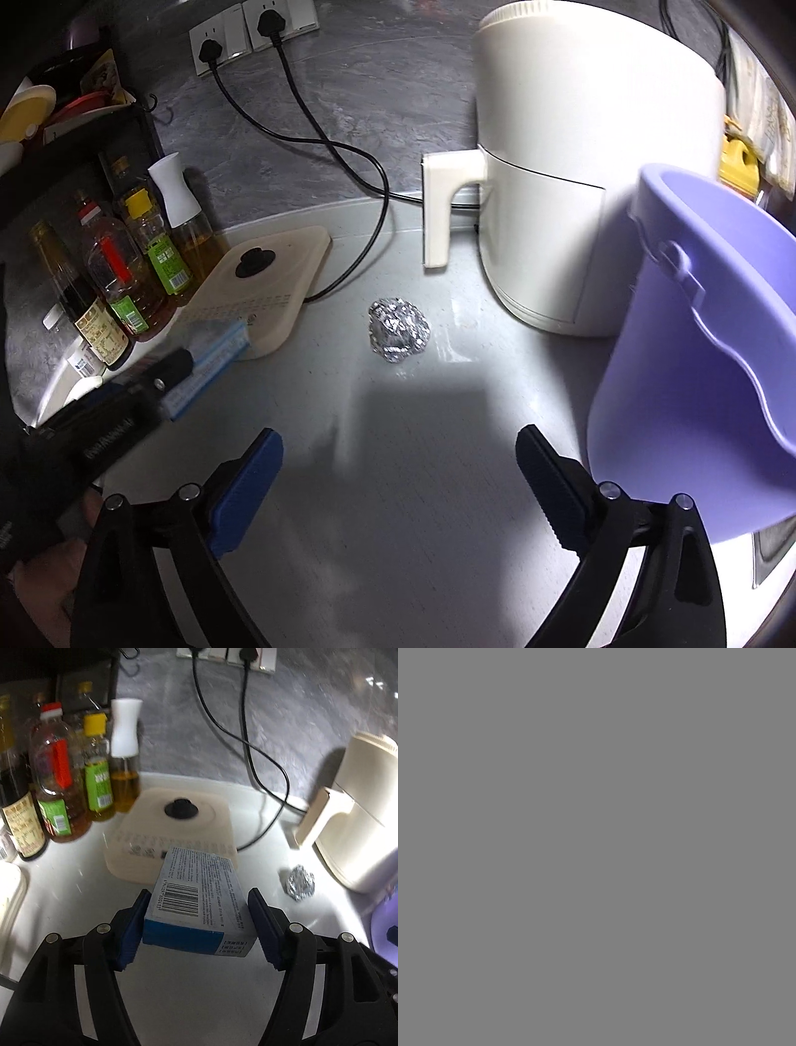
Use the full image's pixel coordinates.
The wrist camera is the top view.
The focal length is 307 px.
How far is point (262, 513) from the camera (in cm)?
17.1
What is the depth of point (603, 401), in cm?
14.9
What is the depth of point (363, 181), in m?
0.355
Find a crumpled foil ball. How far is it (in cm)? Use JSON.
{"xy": [399, 329], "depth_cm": 23.1}
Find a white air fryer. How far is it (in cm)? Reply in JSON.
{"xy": [587, 175], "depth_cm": 13.4}
